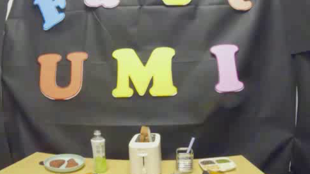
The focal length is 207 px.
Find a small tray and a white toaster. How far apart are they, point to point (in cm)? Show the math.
Small tray: pixel (218, 164), depth ~ 82.1 cm
White toaster: pixel (144, 155), depth ~ 76.0 cm
Gap across the image ~ 32.7 cm
Depth gap = 82.1 - 76.0 = 6.1 cm
Straight-line distance = sqrt(gap across the image**2 + depth gap**2) = sqrt(32.7**2 + 6.1**2) = 33.3 cm
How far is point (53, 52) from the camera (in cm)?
111.7
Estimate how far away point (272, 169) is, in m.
0.996
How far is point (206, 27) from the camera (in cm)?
109.0
